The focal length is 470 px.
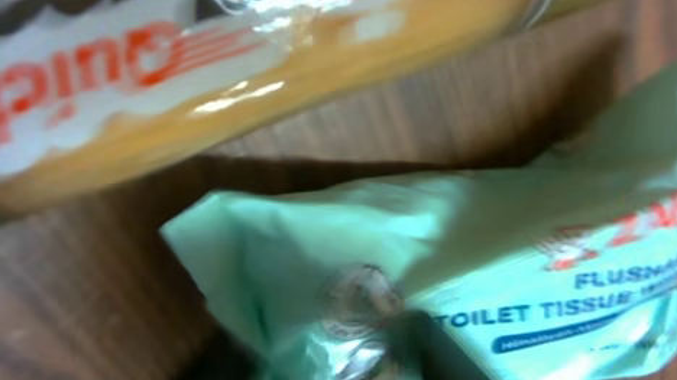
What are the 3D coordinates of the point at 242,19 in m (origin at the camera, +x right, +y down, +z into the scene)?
(-0.011, -0.019, 0.051)

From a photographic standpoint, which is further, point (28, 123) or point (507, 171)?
point (507, 171)

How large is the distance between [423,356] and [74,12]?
2.67 inches

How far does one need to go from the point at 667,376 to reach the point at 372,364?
18.7 cm

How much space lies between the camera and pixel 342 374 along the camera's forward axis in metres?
0.078

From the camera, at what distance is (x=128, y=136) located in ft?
0.172

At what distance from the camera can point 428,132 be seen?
0.110 metres

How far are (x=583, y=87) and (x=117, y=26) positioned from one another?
11.9 cm

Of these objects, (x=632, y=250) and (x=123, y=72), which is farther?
(x=632, y=250)

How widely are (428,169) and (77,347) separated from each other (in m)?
0.084

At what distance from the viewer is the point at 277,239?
0.083 m

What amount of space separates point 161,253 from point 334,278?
37 millimetres

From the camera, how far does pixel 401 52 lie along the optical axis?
6.4 cm

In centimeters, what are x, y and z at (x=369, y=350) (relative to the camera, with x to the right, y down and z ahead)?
(0.5, 2.6, 7.9)

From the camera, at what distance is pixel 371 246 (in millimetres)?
84

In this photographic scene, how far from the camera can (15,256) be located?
83mm

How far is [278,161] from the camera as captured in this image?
97 mm

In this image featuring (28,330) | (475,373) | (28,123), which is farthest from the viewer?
(28,330)

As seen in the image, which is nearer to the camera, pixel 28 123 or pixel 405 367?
pixel 28 123

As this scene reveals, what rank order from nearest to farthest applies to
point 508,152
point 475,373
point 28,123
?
point 28,123, point 475,373, point 508,152

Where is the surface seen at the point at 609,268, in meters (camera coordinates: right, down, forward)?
(0.054, 0.015, 0.095)

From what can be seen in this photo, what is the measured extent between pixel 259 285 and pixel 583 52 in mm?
101

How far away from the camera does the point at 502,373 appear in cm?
9.6
